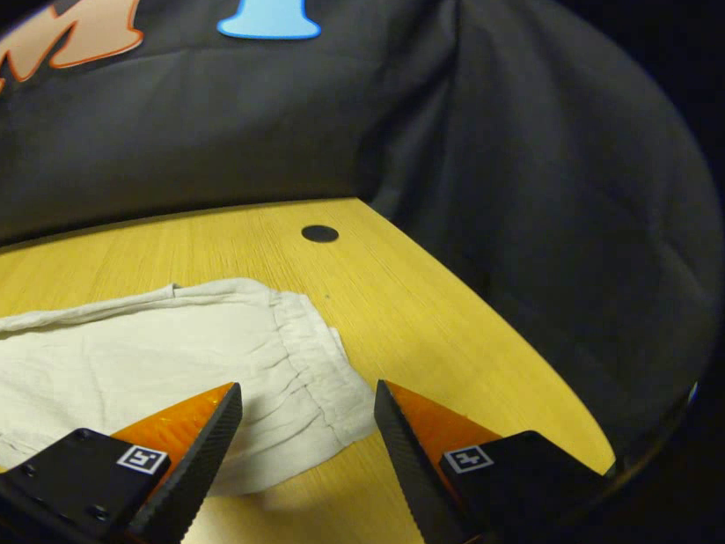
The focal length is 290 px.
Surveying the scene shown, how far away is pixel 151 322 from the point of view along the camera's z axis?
0.189 meters

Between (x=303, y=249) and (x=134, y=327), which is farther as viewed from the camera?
(x=303, y=249)

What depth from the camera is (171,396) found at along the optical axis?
0.144 m

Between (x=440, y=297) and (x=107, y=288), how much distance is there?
1.241 ft

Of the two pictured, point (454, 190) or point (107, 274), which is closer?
point (107, 274)

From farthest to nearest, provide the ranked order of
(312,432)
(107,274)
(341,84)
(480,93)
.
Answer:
(480,93) > (341,84) > (107,274) > (312,432)

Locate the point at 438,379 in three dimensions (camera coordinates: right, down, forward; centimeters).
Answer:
(6.9, 10.4, 22.2)

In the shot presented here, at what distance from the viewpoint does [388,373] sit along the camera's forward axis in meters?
0.217

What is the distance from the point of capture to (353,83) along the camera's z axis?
0.347m

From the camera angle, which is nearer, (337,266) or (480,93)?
(337,266)

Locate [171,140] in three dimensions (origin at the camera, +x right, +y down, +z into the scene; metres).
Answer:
(-0.227, -0.190, 0.253)

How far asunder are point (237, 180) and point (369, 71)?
0.297 metres

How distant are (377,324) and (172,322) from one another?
18.8cm

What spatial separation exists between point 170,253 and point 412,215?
0.501 meters

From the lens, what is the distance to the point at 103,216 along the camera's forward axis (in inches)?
10.19

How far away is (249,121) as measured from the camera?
301mm

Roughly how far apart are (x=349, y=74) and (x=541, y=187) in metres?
0.420

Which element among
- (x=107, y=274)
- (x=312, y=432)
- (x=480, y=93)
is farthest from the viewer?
(x=480, y=93)

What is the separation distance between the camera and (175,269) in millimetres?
261

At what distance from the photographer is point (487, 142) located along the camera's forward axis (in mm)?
504

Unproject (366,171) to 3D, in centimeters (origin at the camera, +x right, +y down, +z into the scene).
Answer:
(1.3, -20.8, 48.7)

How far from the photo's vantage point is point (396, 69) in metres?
0.372

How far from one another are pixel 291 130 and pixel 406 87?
0.819 ft
